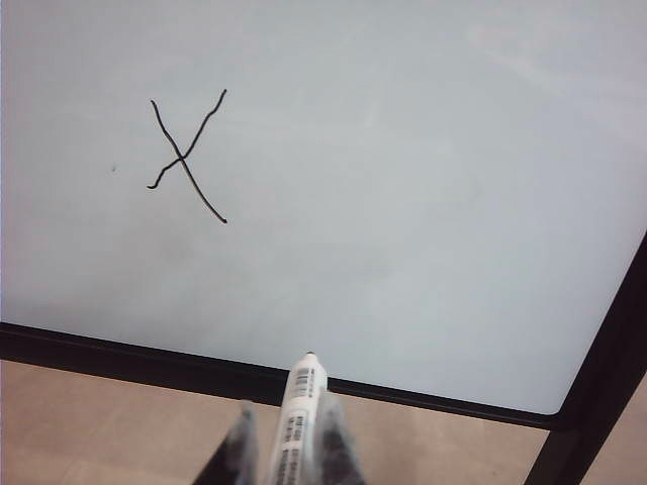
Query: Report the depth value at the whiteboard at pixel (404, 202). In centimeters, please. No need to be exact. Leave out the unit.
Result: 31
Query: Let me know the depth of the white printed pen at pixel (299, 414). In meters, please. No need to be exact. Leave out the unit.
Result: 0.11
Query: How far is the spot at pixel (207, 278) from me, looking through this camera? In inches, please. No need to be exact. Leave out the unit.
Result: 14
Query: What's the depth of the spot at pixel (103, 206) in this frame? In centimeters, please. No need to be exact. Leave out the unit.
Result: 34
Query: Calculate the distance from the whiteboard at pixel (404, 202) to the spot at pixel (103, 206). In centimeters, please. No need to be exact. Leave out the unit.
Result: 22
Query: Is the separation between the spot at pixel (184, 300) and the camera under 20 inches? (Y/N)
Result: Y
